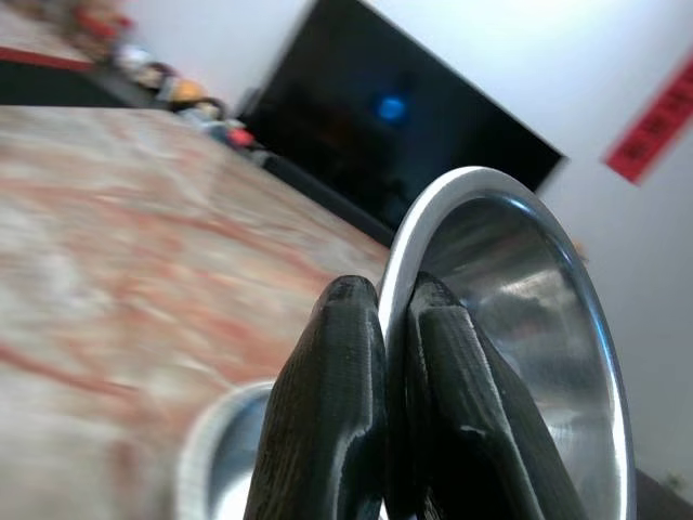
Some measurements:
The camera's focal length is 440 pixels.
Along the camera's viewing axis, the spot at pixel 161,478 is 22.6 cm out.
From the viewpoint of this photo, the spot at pixel 261,329 is 40.5 cm away.
Seen from the camera, the spot at pixel 122,168 lies at a depth of 54.9 cm.
The estimated depth of the spot at pixel 493,366 from the camera is 6.5 cm.
The spot at pixel 236,319 sits 39.8 cm from the camera.
With the spot at pixel 132,369 set to zero depth, the spot at pixel 185,209 sits at 26.8 cm.
In the real scene, the spot at pixel 493,366 and the spot at pixel 132,369 are separated by 27.2 cm, point to point.
